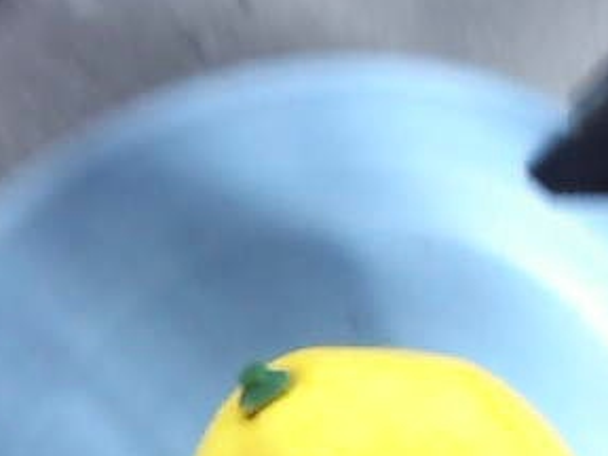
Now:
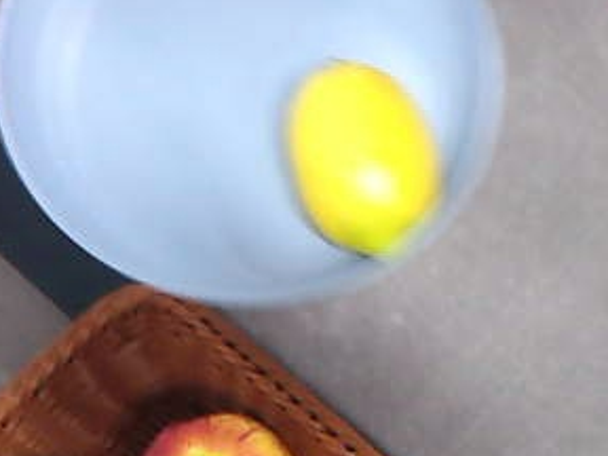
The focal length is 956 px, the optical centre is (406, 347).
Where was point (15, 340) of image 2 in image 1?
out of view
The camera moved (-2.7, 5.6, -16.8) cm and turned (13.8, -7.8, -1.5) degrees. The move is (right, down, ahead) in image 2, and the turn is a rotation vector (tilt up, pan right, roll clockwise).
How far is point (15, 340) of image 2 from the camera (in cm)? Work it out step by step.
Match in image 1: out of view, so can't triangulate
Depth: about 52.1 cm
